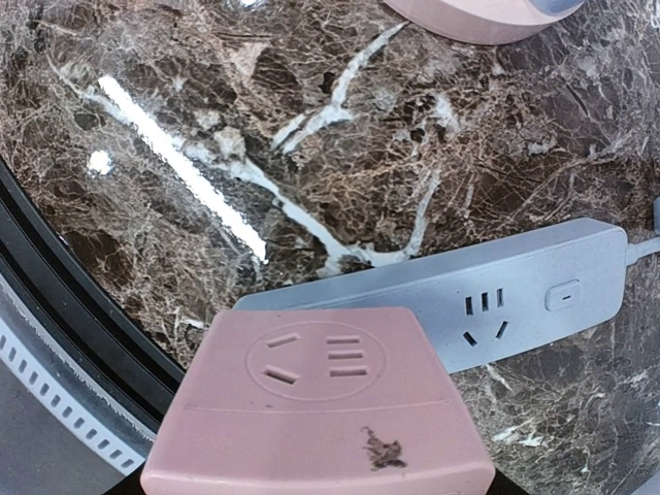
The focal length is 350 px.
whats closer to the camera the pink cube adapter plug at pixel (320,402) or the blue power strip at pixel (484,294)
pink cube adapter plug
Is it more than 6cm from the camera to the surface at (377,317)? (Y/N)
Y
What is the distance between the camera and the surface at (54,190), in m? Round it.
0.14
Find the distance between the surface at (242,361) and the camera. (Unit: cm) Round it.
8
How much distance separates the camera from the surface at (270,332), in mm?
88
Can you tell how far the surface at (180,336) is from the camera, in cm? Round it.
16
